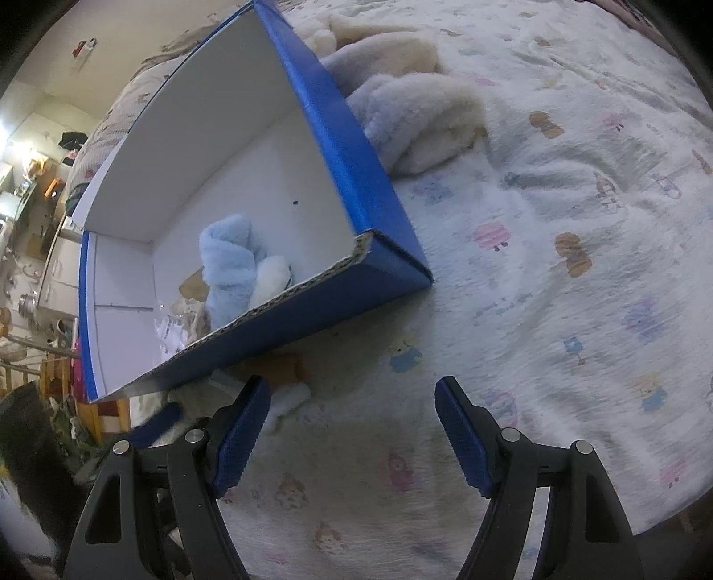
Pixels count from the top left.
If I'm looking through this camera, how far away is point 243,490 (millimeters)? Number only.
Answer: 194
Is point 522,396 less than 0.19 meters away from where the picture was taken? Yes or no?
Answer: yes
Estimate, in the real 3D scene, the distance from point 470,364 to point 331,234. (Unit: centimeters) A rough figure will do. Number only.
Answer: 13
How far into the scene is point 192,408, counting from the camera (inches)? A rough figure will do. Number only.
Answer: 10
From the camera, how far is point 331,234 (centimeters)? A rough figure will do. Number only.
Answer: 19
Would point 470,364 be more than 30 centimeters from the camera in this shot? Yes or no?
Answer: no
